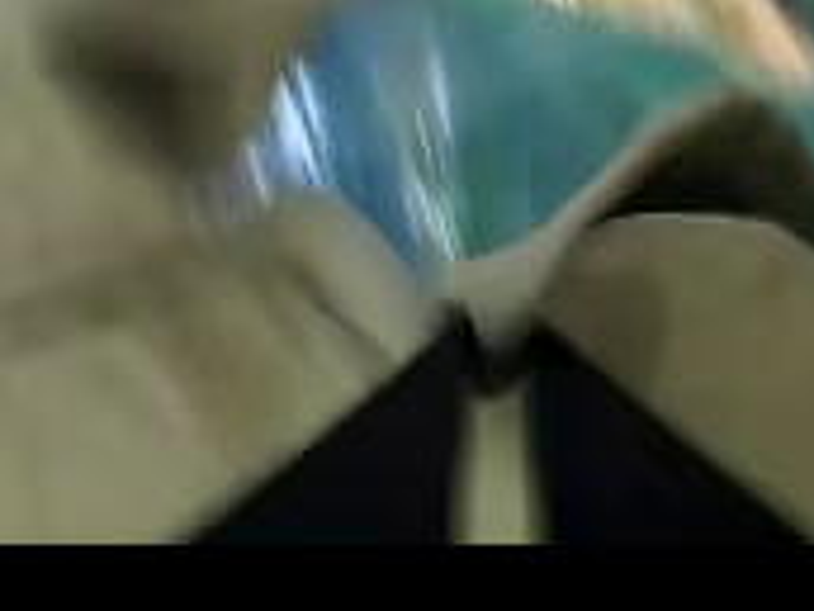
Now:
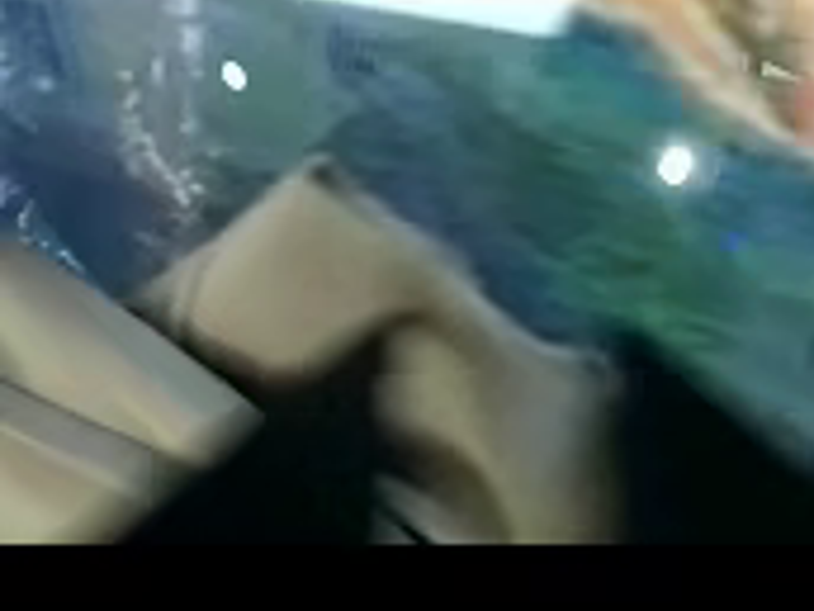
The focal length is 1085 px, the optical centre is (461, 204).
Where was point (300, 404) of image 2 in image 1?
on the gripper
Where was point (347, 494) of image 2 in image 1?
on the gripper
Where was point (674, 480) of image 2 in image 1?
on the gripper
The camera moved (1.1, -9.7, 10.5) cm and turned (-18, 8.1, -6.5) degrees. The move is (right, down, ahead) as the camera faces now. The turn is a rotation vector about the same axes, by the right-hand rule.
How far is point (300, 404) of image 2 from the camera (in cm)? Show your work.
In image 1: it moves with the camera, so can't triangulate
Depth ≈ 13.1 cm
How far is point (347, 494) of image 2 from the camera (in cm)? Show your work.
In image 1: it moves with the camera, so can't triangulate
Depth ≈ 12.9 cm
